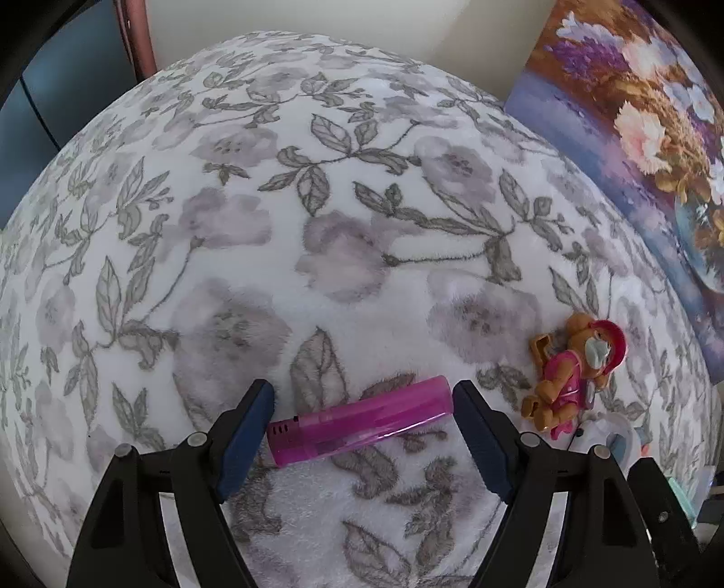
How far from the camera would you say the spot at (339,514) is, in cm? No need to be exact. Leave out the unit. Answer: 10
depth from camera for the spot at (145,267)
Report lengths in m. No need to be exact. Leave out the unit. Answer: 0.13
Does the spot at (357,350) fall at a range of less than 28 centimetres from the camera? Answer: yes
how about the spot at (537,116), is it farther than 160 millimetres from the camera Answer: yes
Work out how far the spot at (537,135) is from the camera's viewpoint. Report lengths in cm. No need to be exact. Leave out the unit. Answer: 22
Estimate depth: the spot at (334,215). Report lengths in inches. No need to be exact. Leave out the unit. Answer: 6
